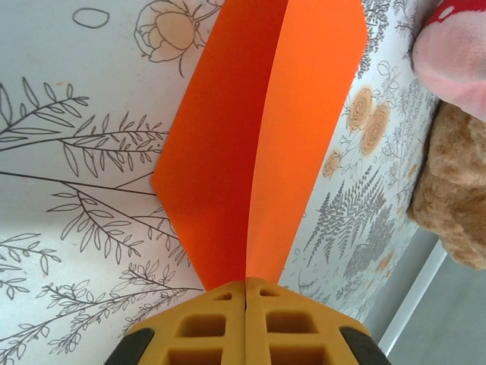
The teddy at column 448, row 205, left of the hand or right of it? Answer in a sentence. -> With respect to the fingers, the teddy at column 448, row 205 is located on the right.
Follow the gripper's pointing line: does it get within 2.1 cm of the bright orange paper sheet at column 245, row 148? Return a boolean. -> False
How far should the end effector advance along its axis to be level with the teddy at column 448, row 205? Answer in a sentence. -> Along where the gripper points, the separation between its tips and the teddy at column 448, row 205 is 24.0 cm.
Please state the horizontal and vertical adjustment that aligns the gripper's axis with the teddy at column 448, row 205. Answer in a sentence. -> It's 24.4 cm right and 10.4 cm down in the gripper's frame.
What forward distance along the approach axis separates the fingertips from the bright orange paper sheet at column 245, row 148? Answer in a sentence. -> Depth-wise, along the approach, the bright orange paper sheet at column 245, row 148 lies in front of the fingers by 1.5 cm.
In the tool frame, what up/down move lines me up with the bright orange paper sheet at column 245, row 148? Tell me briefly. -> It's 4.3 cm up in the gripper's frame.
